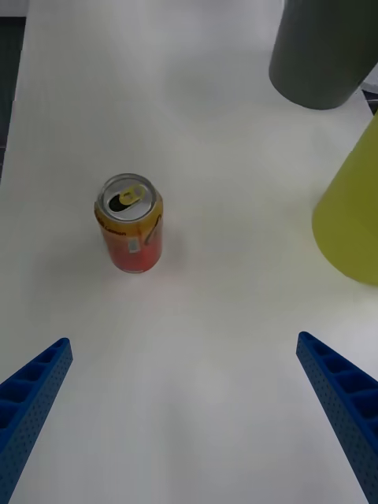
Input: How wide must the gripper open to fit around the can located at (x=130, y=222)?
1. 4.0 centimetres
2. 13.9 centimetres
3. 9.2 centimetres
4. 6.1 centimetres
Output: 4
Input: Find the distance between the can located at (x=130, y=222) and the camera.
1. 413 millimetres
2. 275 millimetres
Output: 2
